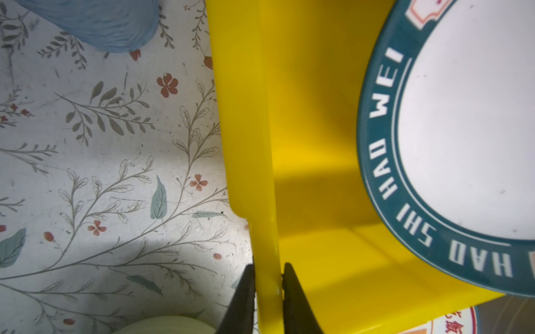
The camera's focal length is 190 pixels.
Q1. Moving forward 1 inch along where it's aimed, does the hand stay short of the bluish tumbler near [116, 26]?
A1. Yes

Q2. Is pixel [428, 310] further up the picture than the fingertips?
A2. No

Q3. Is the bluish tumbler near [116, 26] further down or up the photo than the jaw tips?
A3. Up

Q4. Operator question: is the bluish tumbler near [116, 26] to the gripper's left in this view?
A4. Yes

